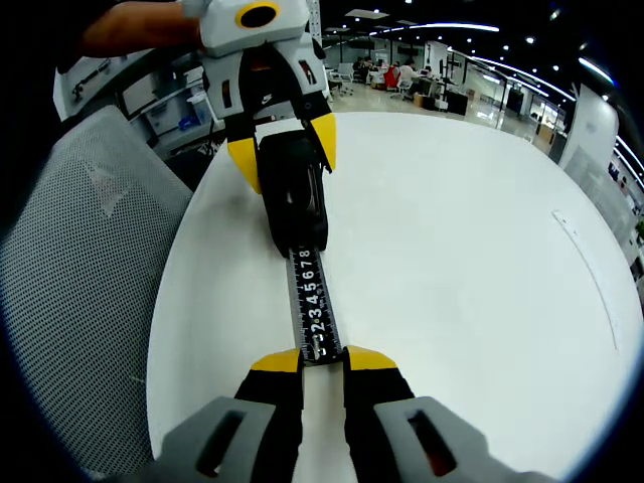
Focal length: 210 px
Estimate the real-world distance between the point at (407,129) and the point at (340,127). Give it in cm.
The distance is about 14.3 cm.
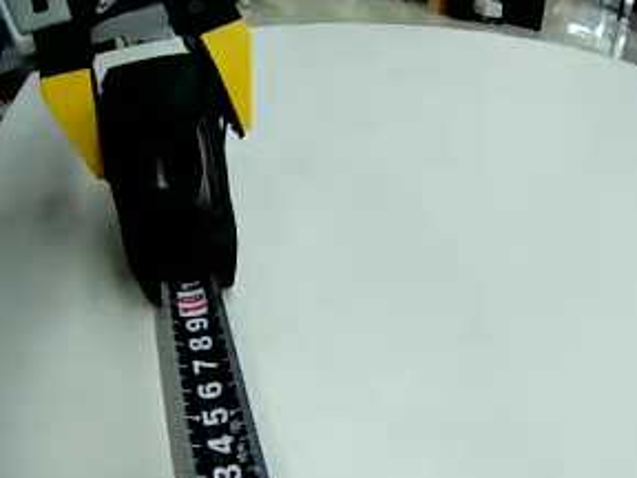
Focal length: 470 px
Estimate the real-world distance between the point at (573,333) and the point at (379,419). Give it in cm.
The distance is about 10.4 cm.
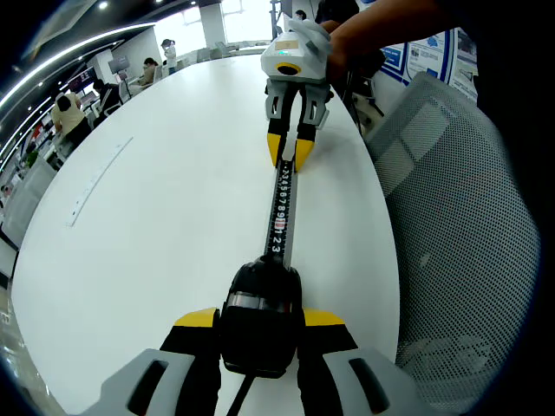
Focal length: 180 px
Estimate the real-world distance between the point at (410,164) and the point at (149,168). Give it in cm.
The distance is about 46.2 cm.
